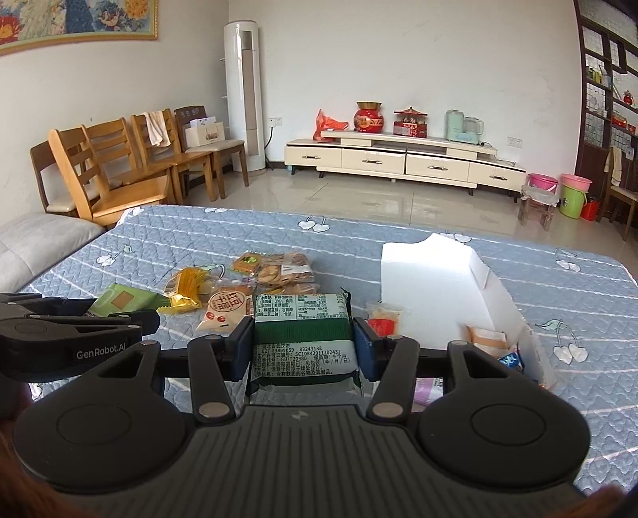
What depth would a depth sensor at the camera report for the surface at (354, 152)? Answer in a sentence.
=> The camera sees the surface at (354, 152) at a depth of 8.0ft.
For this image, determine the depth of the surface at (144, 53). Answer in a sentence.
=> From where the picture was taken, the surface at (144, 53) is about 5.6ft away.
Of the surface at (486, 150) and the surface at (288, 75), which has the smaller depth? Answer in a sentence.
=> Of the surface at (486, 150) and the surface at (288, 75), nearest the camera position is the surface at (486, 150).
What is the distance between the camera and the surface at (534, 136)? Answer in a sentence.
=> The surface at (534, 136) appears at a camera distance of 6.2ft.
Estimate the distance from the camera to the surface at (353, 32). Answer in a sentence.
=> The distance between the lens and the surface at (353, 32) is 6.9ft.
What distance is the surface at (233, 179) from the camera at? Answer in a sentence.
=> The distance between the lens and the surface at (233, 179) is 8.9ft.
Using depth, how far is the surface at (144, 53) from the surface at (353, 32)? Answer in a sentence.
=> The vector from the surface at (144, 53) to the surface at (353, 32) has a length of 5.9ft.
